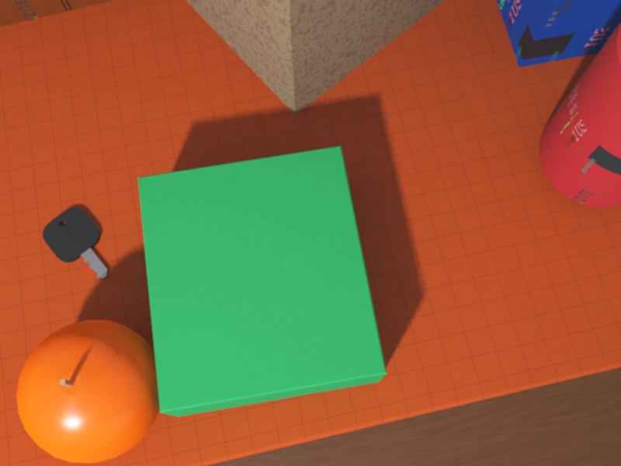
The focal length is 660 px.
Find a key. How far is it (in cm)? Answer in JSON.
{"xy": [74, 239], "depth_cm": 37.6}
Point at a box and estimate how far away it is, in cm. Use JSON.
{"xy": [257, 283], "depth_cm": 32.5}
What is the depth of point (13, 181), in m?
0.391
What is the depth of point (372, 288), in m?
0.370
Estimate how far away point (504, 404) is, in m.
1.097
